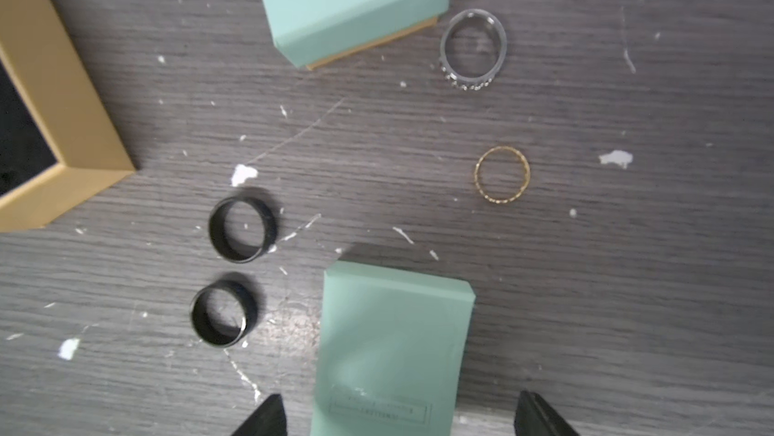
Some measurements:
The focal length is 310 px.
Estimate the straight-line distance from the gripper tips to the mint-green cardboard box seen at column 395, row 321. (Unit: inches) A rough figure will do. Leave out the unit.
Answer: 1
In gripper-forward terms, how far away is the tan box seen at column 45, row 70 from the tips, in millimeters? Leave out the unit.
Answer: 52
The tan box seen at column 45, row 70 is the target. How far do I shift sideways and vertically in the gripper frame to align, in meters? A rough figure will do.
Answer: left by 0.12, up by 0.09
